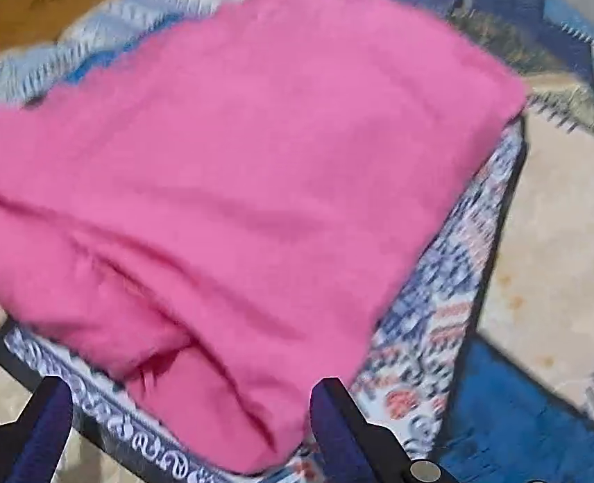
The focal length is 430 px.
depth check: the spot at (x=161, y=391) beyond the spot at (x=295, y=291)?
=> nope
Estimate the distance that separates the spot at (x=522, y=375) and the spot at (x=161, y=391). (Unit: cm) No need to be exact.
=> 18 centimeters
Who's closer to the camera, the spot at (x=302, y=309) or the spot at (x=522, y=375)?
=> the spot at (x=302, y=309)
Tell me how far it is between the spot at (x=325, y=410) and the spot at (x=78, y=245). (Unit: cm) No need to be exact.
=> 12 centimeters
Does the spot at (x=78, y=245) lie beyond 8.7 centimeters of the camera?
=> yep
How much distance lies between the spot at (x=228, y=96) and the spot at (x=295, y=291), point to point, in cm? No need to be exact.
=> 14 centimeters
